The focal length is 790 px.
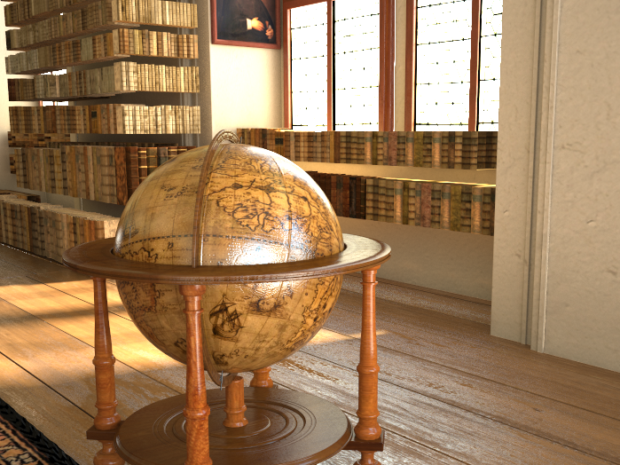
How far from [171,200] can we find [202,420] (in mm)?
776

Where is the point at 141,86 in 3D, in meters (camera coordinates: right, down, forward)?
(-1.66, -1.43, 7.91)

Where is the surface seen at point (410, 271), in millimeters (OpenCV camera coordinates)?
(959, 369, 7485)

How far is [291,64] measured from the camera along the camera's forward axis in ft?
28.6

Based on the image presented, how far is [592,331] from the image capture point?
4.79 meters

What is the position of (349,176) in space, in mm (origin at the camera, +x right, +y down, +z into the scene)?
(363, -519, 7313)

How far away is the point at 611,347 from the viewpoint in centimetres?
469

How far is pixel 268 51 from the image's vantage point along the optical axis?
875 centimetres

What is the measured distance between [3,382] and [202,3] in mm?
5018

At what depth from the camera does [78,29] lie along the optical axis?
853 centimetres

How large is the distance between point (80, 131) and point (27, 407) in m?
5.18

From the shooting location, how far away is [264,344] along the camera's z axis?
2864mm

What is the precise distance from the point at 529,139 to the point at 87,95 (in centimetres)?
546

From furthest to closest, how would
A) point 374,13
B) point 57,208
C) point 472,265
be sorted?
point 57,208 → point 374,13 → point 472,265

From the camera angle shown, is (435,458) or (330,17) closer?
(435,458)

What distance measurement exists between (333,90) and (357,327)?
319 centimetres

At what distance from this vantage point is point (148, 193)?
2901mm

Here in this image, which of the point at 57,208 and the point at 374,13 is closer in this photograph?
the point at 374,13

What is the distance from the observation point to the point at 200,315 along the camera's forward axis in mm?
2632

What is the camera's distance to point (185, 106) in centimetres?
823

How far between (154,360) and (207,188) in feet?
8.25

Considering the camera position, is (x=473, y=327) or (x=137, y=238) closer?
(x=137, y=238)

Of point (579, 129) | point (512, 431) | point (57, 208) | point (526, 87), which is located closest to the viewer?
point (512, 431)
